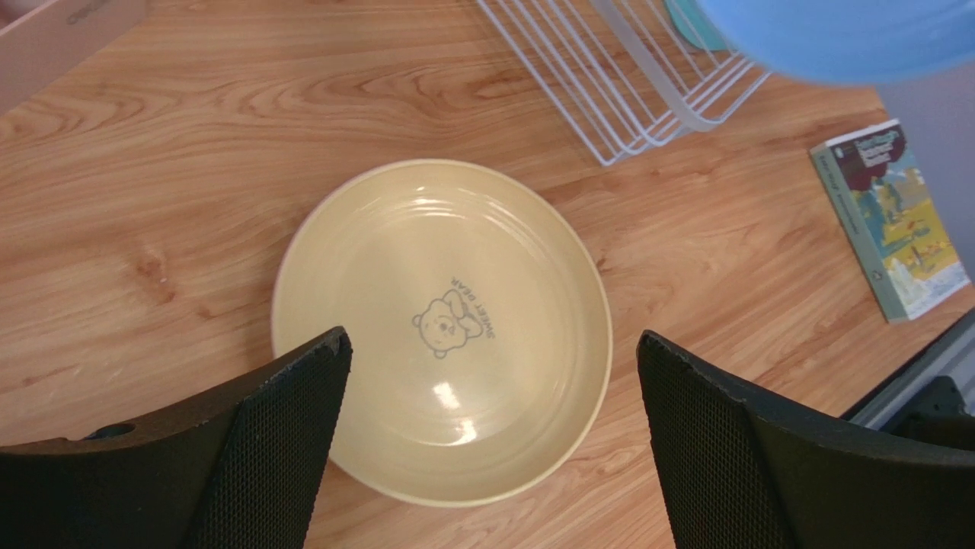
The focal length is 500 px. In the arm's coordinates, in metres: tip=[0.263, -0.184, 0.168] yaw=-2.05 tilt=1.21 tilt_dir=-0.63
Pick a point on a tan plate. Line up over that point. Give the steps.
Tan plate: at (438, 261)
Spot straight below the gripper: (391, 386)
Gap right in the picture ≈ 0.022 m
Gap up in the picture ≈ 0.078 m
Picture right, in the arm's axes = (cos(yaw), sin(yaw)) = (cos(-2.05), sin(-2.05)) = (-0.461, -0.887)
Picture up, in the arm's axes = (-sin(yaw), cos(yaw)) = (0.887, -0.461)
Move = gap right × picture right + gap up × picture up = 0.022 × (-0.461, -0.887) + 0.078 × (0.887, -0.461) = (0.059, -0.055) m
Goal = tip + move = (0.263, -0.184) + (0.059, -0.055) = (0.322, -0.239) m
Distance to move = √(0.059² + (-0.055)²) = 0.081 m
Lined up before moving (within 0.02 m)? 0.081 ≥ 0.02, so no
